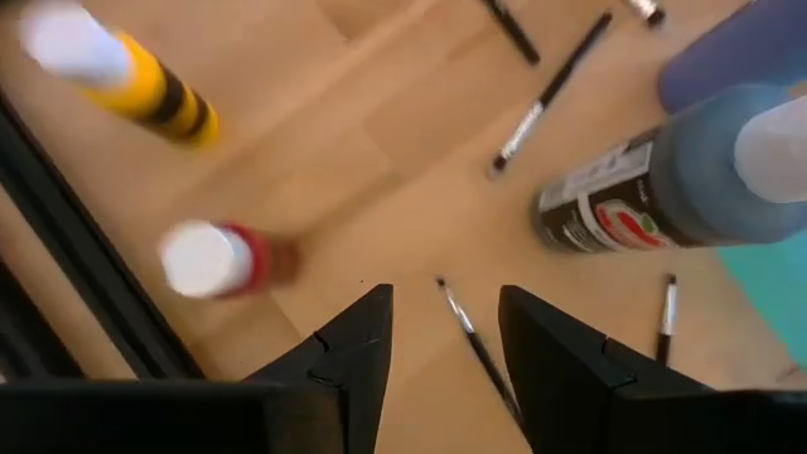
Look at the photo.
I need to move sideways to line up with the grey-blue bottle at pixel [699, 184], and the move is 8 cm right.
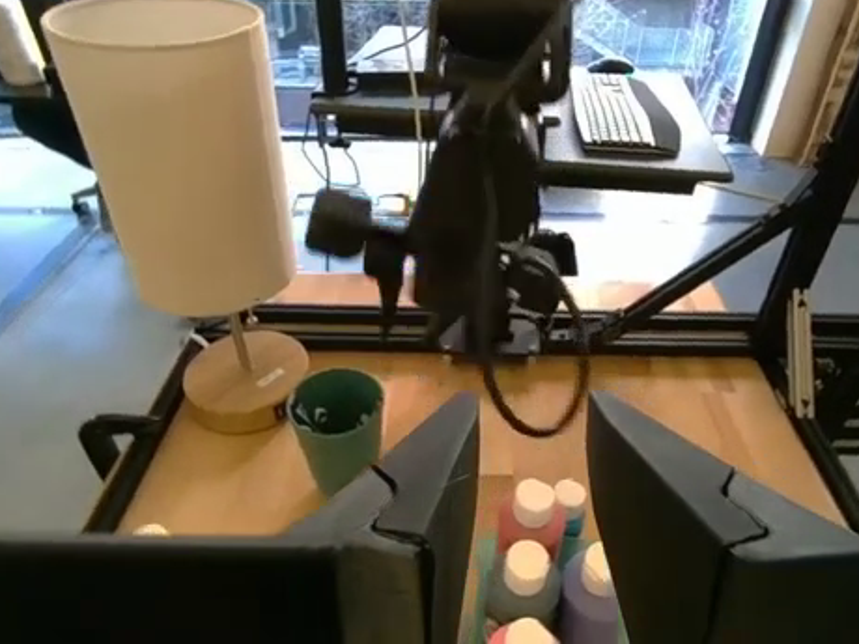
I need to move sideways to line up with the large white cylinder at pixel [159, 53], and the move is 23 cm left.
